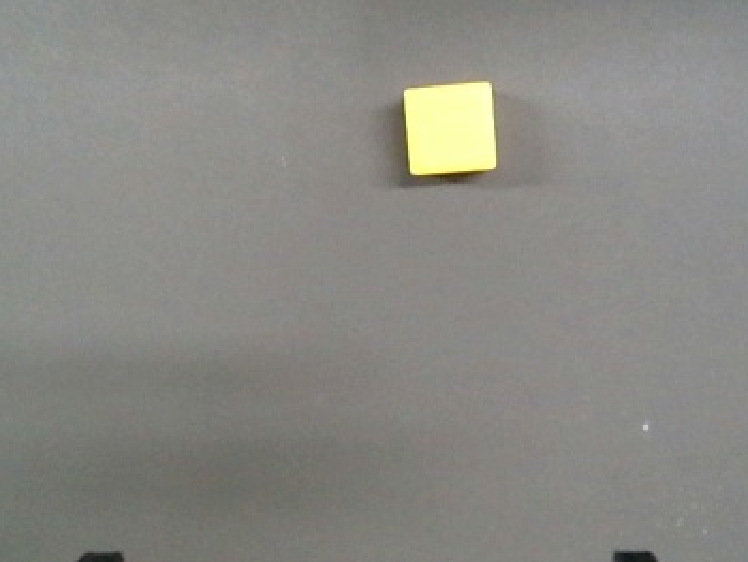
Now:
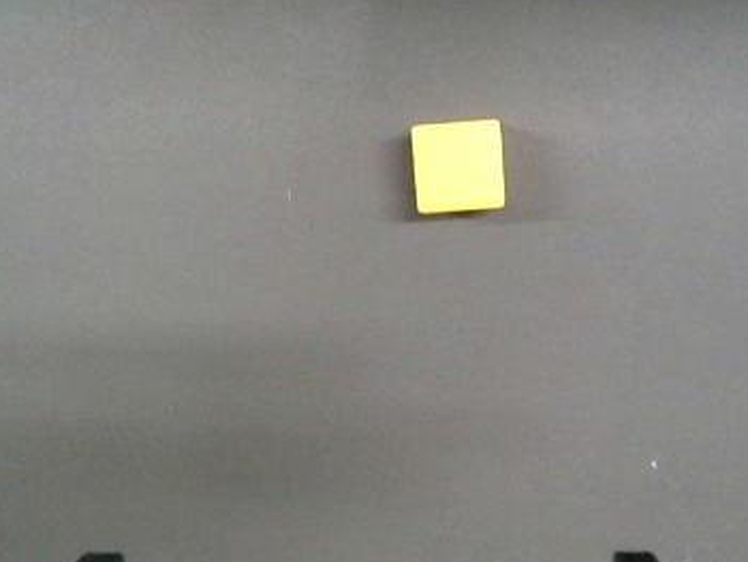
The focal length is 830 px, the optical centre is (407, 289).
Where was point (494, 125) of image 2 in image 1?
[486, 88]
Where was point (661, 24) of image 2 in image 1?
out of view
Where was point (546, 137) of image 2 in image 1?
[537, 103]
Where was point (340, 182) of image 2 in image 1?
[335, 149]
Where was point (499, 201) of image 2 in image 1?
[491, 164]
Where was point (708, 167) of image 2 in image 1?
[697, 132]
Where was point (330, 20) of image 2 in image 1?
out of view
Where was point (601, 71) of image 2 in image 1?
[591, 37]
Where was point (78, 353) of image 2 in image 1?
[75, 321]
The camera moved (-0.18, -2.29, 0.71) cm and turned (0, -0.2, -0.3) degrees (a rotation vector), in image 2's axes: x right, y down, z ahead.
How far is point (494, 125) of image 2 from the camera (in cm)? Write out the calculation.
Match in image 1: (486, 88)
Lens distortion: small
With the camera's turn undone = (486, 88) rotated by (0, 0.2, 0.3) degrees = (490, 88)
Disparity in y = 88 − 125 = -37 px
Pixels from centre = 88 − 289 = -201 px
Depth = (focal length × move down − pixels from centre × move ahead) ÷ disparity = (830 × (-2.29) − (-201) × 0.71) ÷ (-37) = (-1900.7 − (-142.71)) ÷ (-37) = -1757.99 ÷ (-37) = 47.5 cm
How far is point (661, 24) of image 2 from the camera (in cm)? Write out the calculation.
Match in image 1: out of view, so can't triangulate
Depth ≈ 49.8 cm
